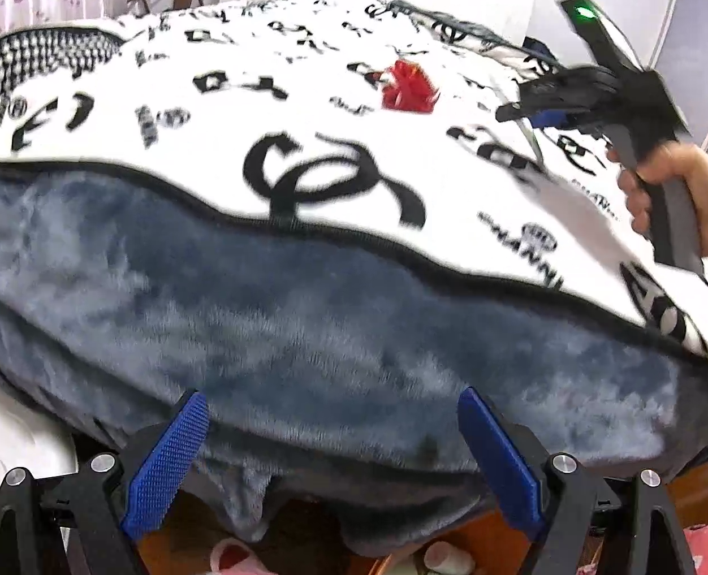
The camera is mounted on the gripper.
<question>So how far away from us is the spot at (x=516, y=357) in this picture in inches? Digits only.</question>
<answer>5.7</answer>
<question>Distance of the spot at (x=466, y=490) from the lens in inches? Digits only.</question>
<answer>6.1</answer>
<question>Say the depth of the spot at (x=416, y=514). Answer in inches. Digits only.</question>
<answer>7.0</answer>
<question>Give me the depth of the spot at (x=393, y=393). Answer in inches. Digits only.</question>
<answer>5.3</answer>
<question>Find the distance between the spot at (x=342, y=160) and the camera. Answer in inches. Digits only.</question>
<answer>8.1</answer>
<question>The spot at (x=333, y=227): more than 10 inches from the lens or not? Write 1 for yes and 0 for no.</question>
<answer>0</answer>
<question>Need depth of the spot at (x=240, y=552) from the camera. Answer in inches. Digits only.</question>
<answer>16.6</answer>
<question>Please compute the straight-line distance between the spot at (x=416, y=514) and the spot at (x=342, y=160). Answer in inches. Digits only.</question>
<answer>8.8</answer>
